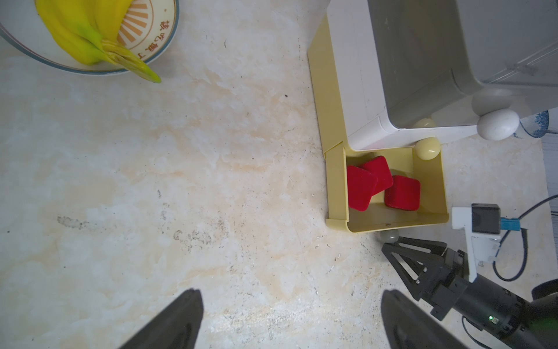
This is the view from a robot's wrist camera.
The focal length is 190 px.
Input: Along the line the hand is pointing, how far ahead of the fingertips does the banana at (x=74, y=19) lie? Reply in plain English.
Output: The along-axis distance from the fingertips to the banana at (x=74, y=19) works out to 18.7 centimetres.
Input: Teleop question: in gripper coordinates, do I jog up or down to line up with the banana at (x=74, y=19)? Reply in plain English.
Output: In gripper coordinates, pointing straight at the banana at (x=74, y=19) requires the gripper to move up.
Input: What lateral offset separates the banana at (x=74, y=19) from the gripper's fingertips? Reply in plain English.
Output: The off-center distance of the banana at (x=74, y=19) from the gripper centerline is 21.5 centimetres to the left.
